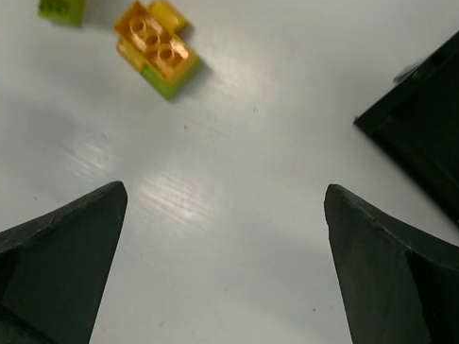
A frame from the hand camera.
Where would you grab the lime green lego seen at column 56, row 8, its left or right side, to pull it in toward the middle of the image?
Right.
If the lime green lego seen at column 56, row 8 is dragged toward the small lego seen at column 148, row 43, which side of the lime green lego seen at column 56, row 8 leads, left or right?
Right.
